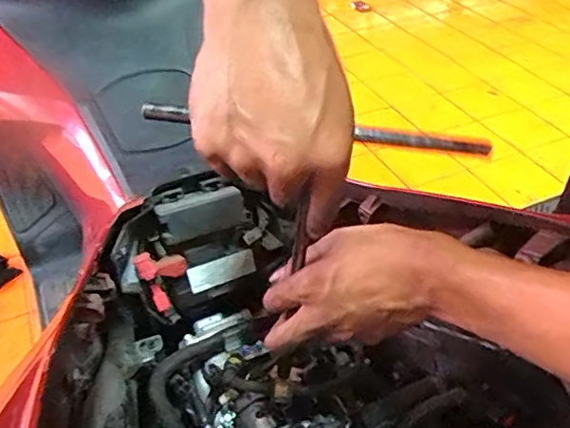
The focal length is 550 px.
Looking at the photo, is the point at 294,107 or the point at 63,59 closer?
the point at 294,107

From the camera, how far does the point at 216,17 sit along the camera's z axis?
28.2 centimetres

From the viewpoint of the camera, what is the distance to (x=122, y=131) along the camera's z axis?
0.685m

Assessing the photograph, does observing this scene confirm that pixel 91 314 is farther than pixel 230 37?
Yes

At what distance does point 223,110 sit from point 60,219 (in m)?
0.758

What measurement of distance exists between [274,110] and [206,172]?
1.172 ft

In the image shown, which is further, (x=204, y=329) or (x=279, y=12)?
(x=204, y=329)

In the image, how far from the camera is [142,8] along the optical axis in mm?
745

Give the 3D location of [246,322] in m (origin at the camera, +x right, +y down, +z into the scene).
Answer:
(-0.043, 0.121, 0.616)

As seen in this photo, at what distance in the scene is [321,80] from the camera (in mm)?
282

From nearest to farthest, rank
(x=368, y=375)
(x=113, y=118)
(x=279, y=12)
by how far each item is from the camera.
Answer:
1. (x=279, y=12)
2. (x=368, y=375)
3. (x=113, y=118)

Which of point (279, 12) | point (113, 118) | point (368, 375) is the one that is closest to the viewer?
point (279, 12)

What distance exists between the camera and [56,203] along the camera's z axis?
94.9cm

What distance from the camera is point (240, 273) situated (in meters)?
0.634

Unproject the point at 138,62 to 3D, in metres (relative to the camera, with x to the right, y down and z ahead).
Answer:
(-0.193, -0.201, 0.729)

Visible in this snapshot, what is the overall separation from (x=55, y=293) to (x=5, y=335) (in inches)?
13.79

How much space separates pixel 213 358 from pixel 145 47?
1.365 ft

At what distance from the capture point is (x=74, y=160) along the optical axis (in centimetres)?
73.3

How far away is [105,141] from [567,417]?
0.575 meters

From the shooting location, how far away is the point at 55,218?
947 mm

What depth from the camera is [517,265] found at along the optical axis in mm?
290

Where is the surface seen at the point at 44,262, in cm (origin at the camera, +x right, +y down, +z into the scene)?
(-40.9, 8.2, 93.9)

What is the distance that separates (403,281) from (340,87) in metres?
0.139
